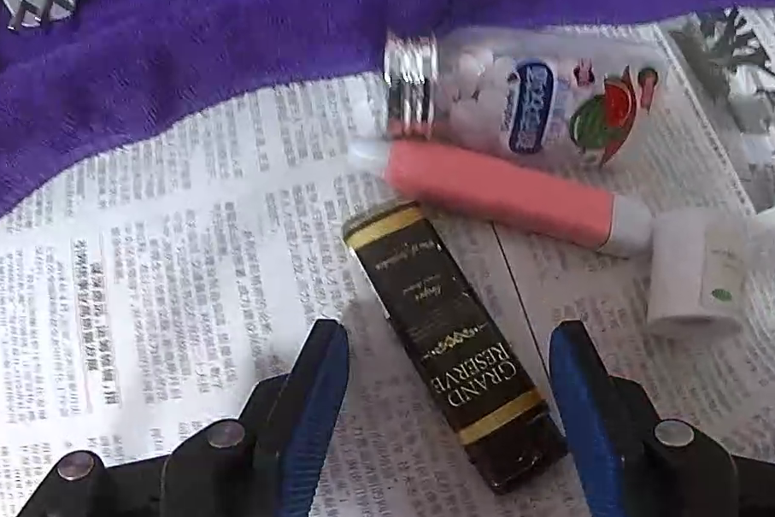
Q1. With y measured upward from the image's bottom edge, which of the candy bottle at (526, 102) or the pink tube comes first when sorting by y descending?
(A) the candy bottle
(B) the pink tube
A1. A

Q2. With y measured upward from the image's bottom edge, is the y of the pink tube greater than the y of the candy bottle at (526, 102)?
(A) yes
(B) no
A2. B

